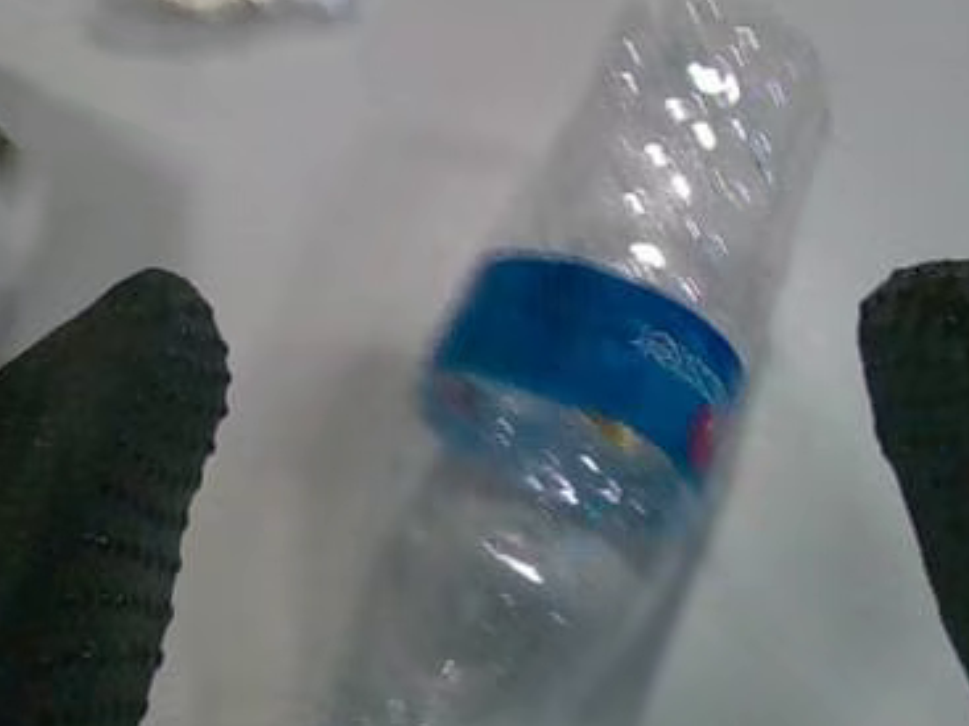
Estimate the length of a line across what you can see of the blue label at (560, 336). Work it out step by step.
Actual size ≈ 4.8 cm
Endpoints: (465, 296), (727, 408)
Size in pixels = √((727 - 465)² + (408 - 296)²) = 285 px
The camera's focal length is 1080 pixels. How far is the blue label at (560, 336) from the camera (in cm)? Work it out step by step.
Depth = focal length × actual size / size in pixels = 1080 × 4.8 / 285 = 18.2 cm
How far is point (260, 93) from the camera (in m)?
0.28
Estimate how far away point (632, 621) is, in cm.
19.5
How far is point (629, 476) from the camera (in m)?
0.17
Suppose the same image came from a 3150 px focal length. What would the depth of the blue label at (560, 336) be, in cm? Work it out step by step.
Depth = focal length × actual size / size in pixels = 3150 × 4.8 / 285 = 53.1 cm
